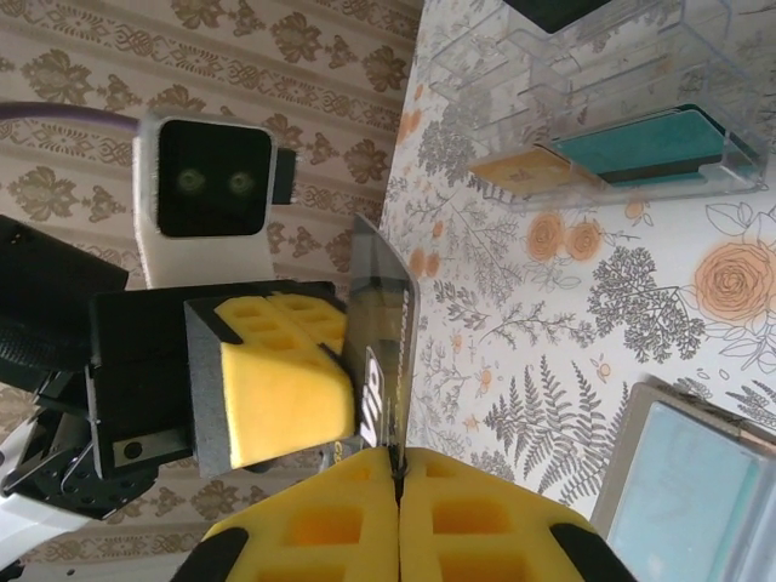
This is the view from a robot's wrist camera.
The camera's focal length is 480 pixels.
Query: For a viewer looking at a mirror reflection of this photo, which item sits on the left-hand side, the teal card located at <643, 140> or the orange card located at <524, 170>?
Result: The teal card.
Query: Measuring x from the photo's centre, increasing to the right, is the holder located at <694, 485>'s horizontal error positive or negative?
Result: Positive.
